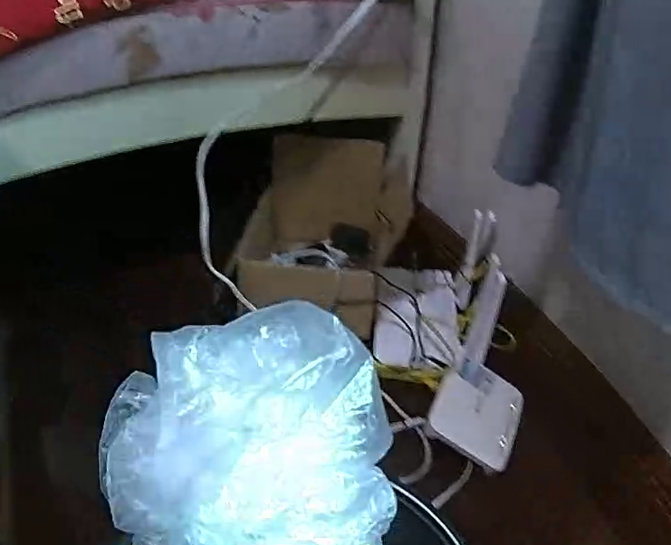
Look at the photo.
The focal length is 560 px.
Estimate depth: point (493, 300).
Relative to the camera, point (493, 300) sits at a depth of 27.5 inches.

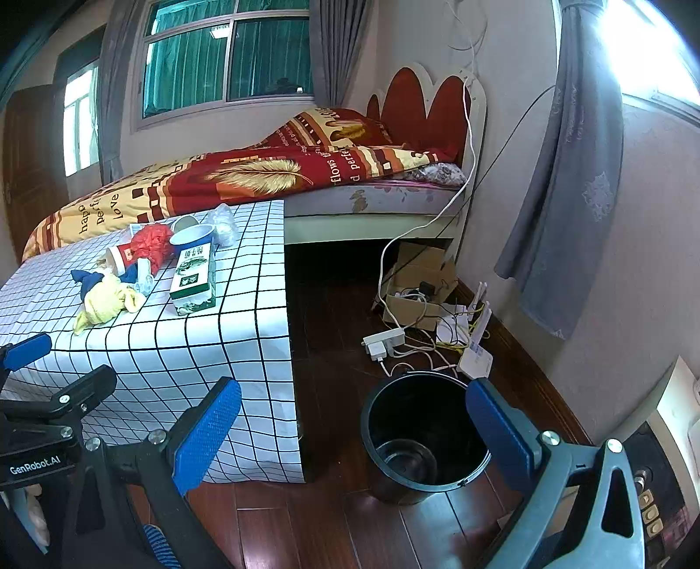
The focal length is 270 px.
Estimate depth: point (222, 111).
Relative to the camera, point (222, 111) sits at a depth of 61.2 inches.

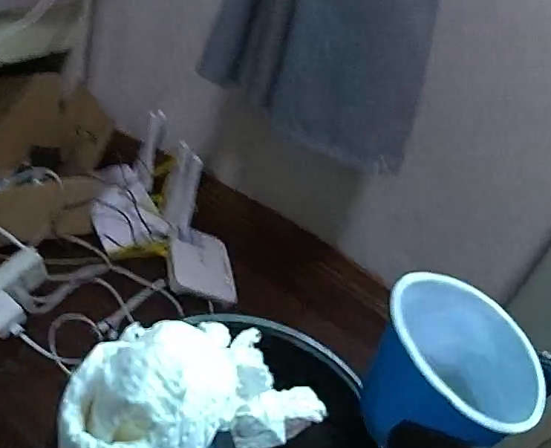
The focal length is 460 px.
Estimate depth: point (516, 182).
Relative to the camera, point (516, 182) sits at a depth of 25.0 inches.

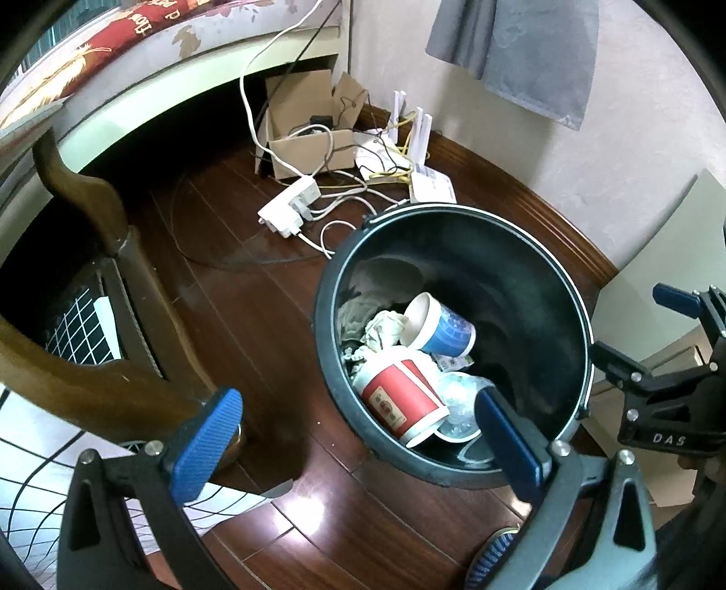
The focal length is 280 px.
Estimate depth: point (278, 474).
Relative to the camera, point (278, 474) sits at a depth of 13.4 inches.

